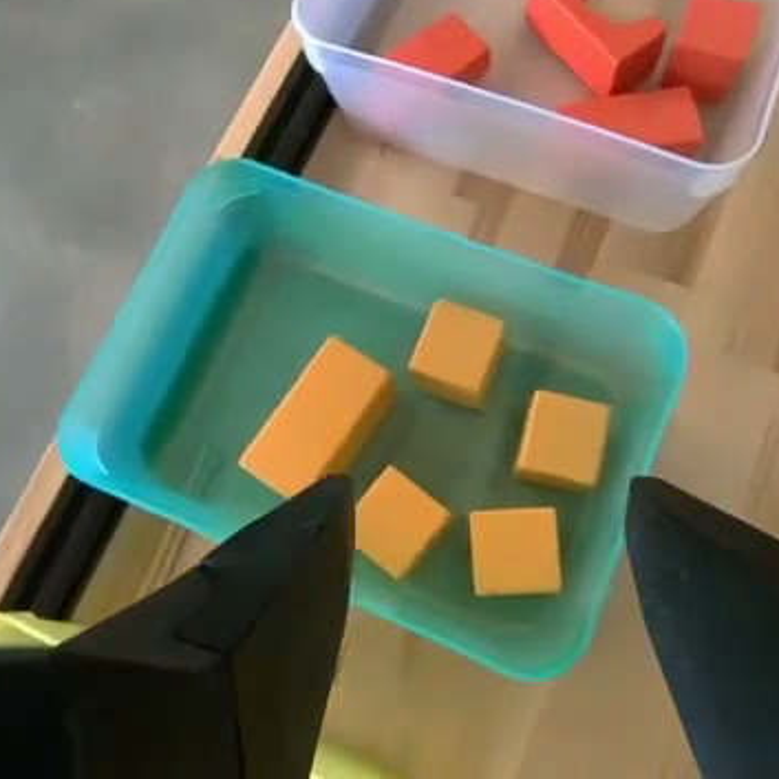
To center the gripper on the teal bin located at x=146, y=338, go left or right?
Left.

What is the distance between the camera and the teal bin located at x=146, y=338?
Looks like 26.1 cm.

